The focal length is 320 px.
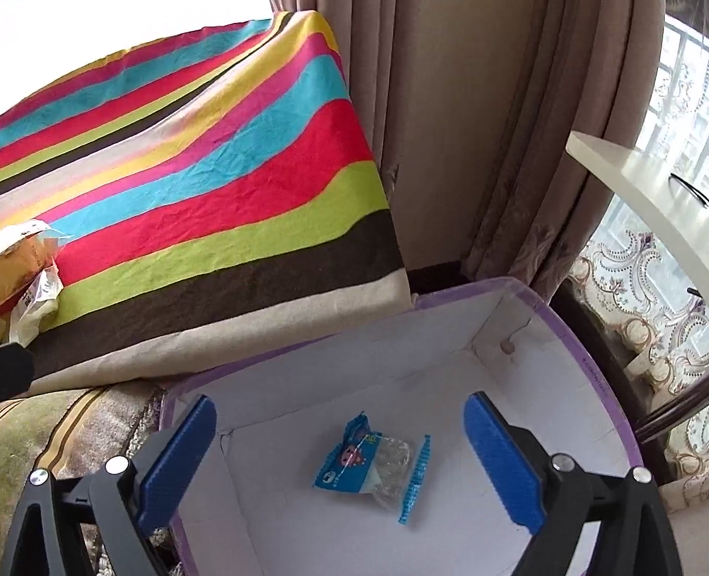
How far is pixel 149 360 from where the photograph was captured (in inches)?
6.48

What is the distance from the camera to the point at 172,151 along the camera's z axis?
0.325 m

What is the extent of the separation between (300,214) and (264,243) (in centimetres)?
3.8

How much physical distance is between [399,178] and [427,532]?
2.081 ft

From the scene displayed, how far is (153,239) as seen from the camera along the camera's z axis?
9.06 inches

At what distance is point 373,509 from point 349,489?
3.9cm

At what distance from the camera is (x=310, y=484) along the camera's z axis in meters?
0.239

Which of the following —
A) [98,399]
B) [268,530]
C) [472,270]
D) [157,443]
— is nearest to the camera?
[157,443]

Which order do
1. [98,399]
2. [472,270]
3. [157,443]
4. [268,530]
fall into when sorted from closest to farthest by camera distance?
[157,443] → [98,399] → [268,530] → [472,270]

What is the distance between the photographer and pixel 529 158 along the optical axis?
619 millimetres

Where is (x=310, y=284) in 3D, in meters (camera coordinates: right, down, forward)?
(-0.029, -0.002, 0.209)

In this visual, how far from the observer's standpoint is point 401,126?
563 mm

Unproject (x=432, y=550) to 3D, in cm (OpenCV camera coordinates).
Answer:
(7.0, 22.2, 20.1)

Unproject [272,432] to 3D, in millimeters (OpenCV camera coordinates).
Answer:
(-75, 133, 268)

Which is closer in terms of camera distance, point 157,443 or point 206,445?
point 157,443

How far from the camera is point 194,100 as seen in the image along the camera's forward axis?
359mm

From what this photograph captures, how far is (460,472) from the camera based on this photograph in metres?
0.253

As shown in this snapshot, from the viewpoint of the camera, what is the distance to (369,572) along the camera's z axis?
18.8 cm

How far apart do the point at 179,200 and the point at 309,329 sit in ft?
0.625

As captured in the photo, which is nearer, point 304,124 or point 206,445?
point 206,445

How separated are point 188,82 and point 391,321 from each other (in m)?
0.513

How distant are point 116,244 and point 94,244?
31mm
